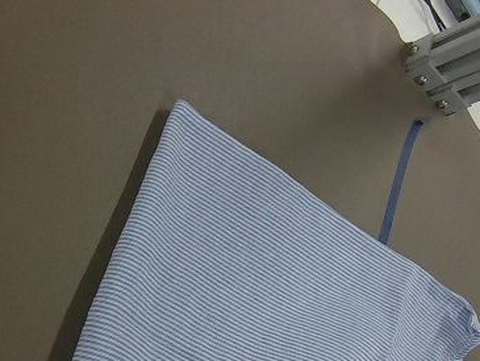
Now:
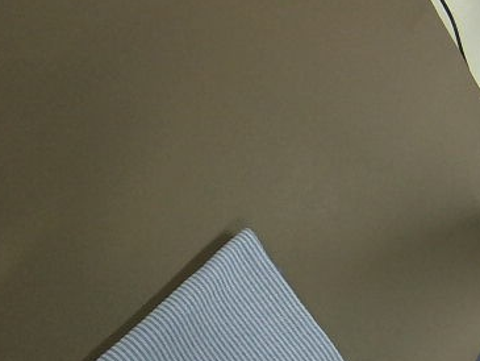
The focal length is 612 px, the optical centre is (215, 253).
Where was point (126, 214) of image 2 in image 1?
[66, 179]
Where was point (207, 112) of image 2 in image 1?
[104, 67]
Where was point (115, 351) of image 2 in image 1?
[95, 295]
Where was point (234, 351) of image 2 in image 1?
[190, 264]
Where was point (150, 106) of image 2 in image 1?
[54, 77]
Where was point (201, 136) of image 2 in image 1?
[107, 90]
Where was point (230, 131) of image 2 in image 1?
[130, 77]
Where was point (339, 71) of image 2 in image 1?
out of view
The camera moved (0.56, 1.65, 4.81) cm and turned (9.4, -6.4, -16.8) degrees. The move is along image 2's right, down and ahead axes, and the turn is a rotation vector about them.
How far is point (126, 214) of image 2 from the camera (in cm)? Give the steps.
Same point in image 1: (66, 179)
Lens distortion: small
Without the rotation = (66, 179) rotated by (-9.4, 6.4, 16.8) degrees = (150, 250)
Parallax in y = 250 - 214 = 36 px
Pixels from centre = 250 - 253 = -3 px
Depth = (focal length * move down - pixels from centre * move ahead) / parallax = (612 * 1.65 - (-3) * 4.81) / 36 = (1009.8 - (-14.43)) / 36 = 1024.23 / 36 = 28.5 cm
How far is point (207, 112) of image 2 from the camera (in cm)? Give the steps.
Same point in image 1: (104, 67)
Lens distortion: small
Without the rotation = (104, 67) rotated by (-9.4, 6.4, 16.8) degrees = (217, 159)
Parallax in y = 159 - 112 = 47 px
Pixels from centre = 159 - 253 = -94 px
Depth = (focal length * move down - pixels from centre * move ahead) / parallax = (612 * 1.65 - (-94) * 4.81) / 47 = (1009.8 - (-452.14)) / 47 = 1461.94 / 47 = 31.1 cm
